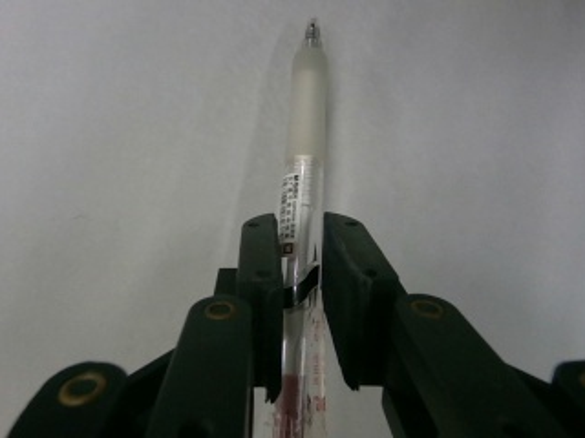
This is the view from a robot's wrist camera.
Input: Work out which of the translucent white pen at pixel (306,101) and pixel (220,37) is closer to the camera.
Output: translucent white pen at pixel (306,101)
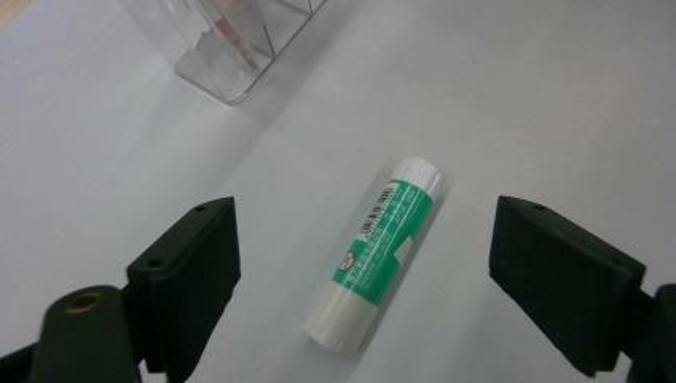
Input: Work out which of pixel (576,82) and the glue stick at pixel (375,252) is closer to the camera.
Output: glue stick at pixel (375,252)
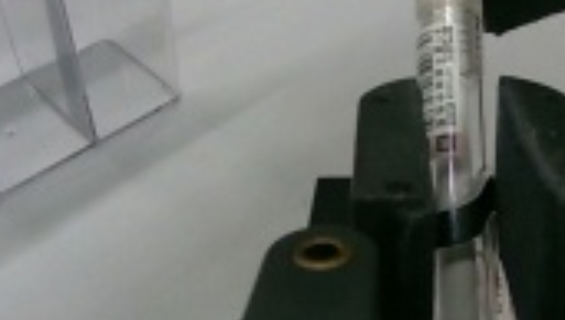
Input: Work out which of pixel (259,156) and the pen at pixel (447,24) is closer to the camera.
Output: pen at pixel (447,24)
